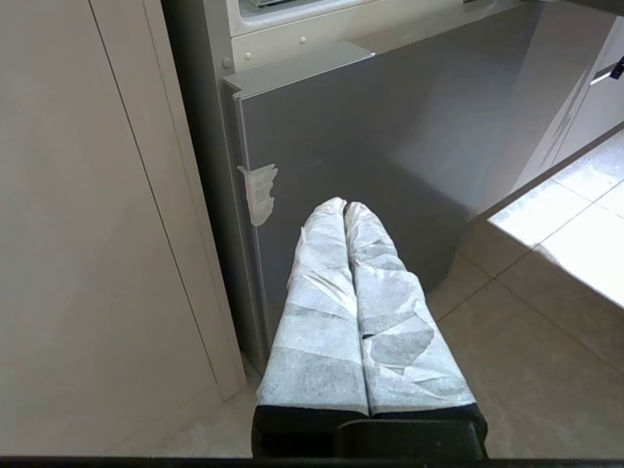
Can you tell how far pixel (483, 213) is from the camera in cm? Tell me briefly.
Estimated at 150.2 centimeters.
Checking: how far is pixel (580, 350) from pixel (161, 20) in cm? Tell me briefly.
Best guess: 121.7 centimeters.
How far is pixel (593, 311) to pixel (62, 28) in cm? Tell me briefly.
137.4 centimeters or so.
